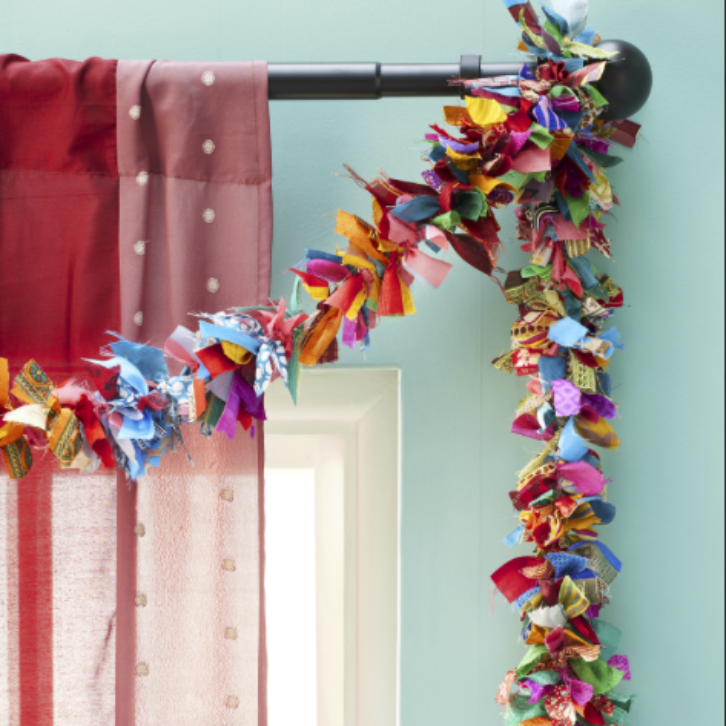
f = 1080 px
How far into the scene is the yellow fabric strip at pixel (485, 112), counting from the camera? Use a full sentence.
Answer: The depth of the yellow fabric strip at pixel (485, 112) is 30.9 in.
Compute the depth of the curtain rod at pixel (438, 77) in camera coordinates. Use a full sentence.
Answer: Looking through the camera, the curtain rod at pixel (438, 77) is about 33.7 in away.
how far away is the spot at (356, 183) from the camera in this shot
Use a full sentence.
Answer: The spot at (356, 183) is at a depth of 35.9 in.
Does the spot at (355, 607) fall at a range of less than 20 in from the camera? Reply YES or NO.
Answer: NO
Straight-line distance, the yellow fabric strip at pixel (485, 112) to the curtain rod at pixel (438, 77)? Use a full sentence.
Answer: The vector from the yellow fabric strip at pixel (485, 112) to the curtain rod at pixel (438, 77) has a length of 3.5 in.
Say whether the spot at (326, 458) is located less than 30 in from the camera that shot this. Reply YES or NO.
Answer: NO
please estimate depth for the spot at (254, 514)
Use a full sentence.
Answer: The distance from the camera to the spot at (254, 514) is 36.1 in.
